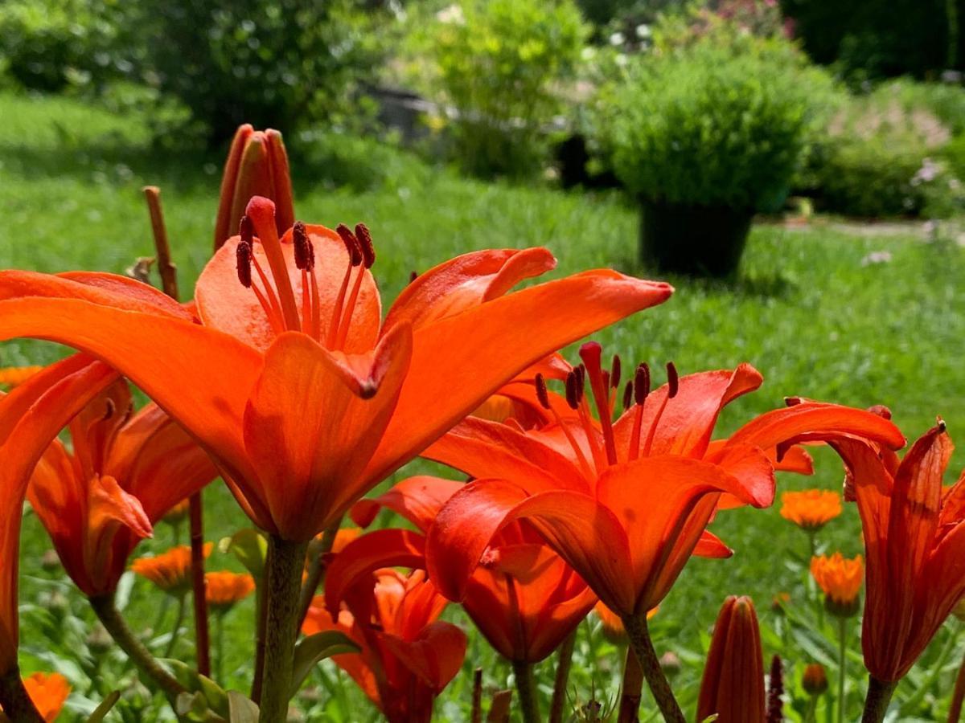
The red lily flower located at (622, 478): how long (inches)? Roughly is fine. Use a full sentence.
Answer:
Measured along its longest side, the red lily flower located at (622, 478) is about 5 inches.
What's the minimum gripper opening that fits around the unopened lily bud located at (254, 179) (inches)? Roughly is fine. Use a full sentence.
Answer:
Width-wise, the unopened lily bud located at (254, 179) comes in at 1 inch.
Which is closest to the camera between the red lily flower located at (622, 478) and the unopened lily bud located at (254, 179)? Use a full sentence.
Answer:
The nearer to the camera, of the red lily flower located at (622, 478) and the unopened lily bud located at (254, 179), is the red lily flower.
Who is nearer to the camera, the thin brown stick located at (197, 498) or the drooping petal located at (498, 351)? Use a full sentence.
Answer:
The thin brown stick located at (197, 498) and the drooping petal located at (498, 351) differ in depth, and the closer of them is the drooping petal.
